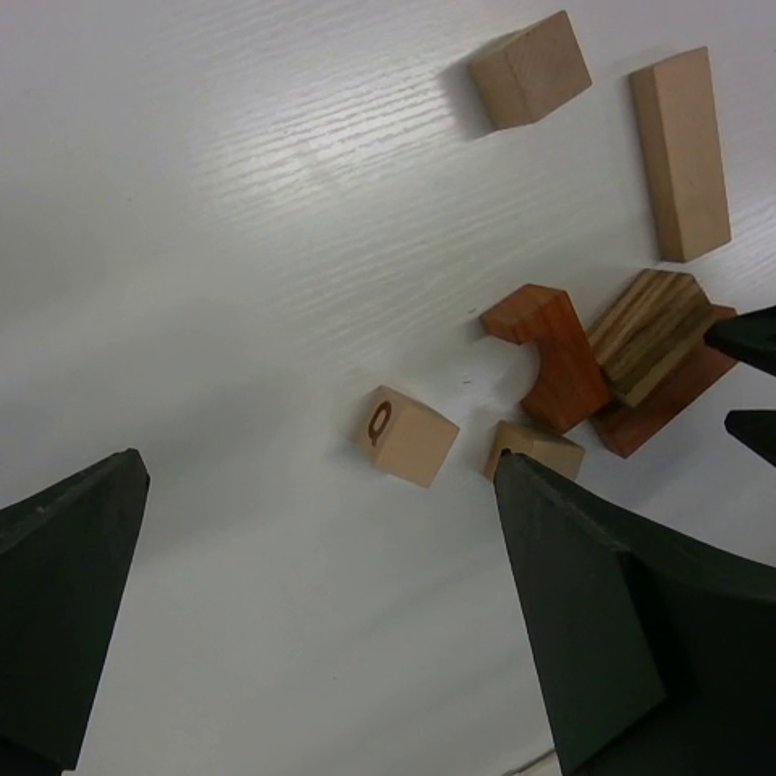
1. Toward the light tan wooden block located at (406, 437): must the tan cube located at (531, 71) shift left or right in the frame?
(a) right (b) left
(b)
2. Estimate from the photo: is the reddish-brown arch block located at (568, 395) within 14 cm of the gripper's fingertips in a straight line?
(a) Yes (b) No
(b)
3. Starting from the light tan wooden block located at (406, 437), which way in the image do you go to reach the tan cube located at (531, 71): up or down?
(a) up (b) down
(a)
